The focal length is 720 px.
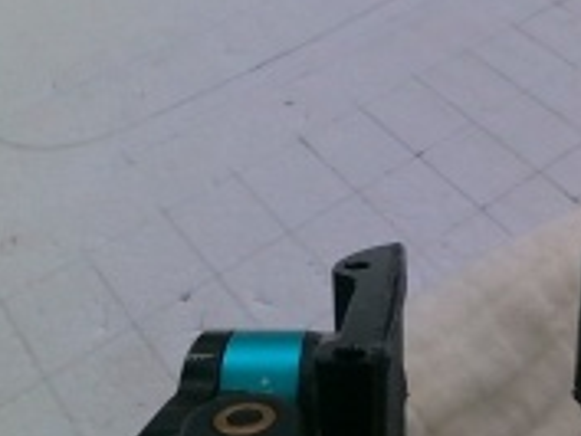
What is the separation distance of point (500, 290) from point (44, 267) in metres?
0.10

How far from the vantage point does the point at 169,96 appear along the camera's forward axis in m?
0.21

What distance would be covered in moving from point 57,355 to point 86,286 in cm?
1.7

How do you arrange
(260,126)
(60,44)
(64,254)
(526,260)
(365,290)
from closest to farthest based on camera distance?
(365,290)
(526,260)
(64,254)
(260,126)
(60,44)

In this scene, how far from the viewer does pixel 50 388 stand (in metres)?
0.15

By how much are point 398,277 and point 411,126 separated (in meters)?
0.10

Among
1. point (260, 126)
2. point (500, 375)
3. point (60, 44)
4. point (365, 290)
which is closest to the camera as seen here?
point (365, 290)

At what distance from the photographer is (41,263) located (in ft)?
0.56

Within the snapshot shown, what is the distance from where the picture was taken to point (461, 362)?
4.90 inches

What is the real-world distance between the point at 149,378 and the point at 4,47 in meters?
0.12

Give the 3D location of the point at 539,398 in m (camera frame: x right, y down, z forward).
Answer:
(0.044, 0.032, 0.119)

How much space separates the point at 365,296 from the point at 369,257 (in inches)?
0.52

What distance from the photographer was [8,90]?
0.702 feet

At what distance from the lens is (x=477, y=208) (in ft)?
0.55

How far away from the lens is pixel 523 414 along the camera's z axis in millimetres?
116

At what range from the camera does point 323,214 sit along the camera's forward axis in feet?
0.56

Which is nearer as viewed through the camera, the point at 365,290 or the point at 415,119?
the point at 365,290

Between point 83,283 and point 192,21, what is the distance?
0.10 m

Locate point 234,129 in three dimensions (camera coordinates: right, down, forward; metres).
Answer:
(-0.013, -0.023, 0.195)

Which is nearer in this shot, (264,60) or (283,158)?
(283,158)

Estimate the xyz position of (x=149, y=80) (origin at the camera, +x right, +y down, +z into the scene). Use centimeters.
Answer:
(-3.7, -3.8, 21.1)

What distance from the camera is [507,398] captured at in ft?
0.39
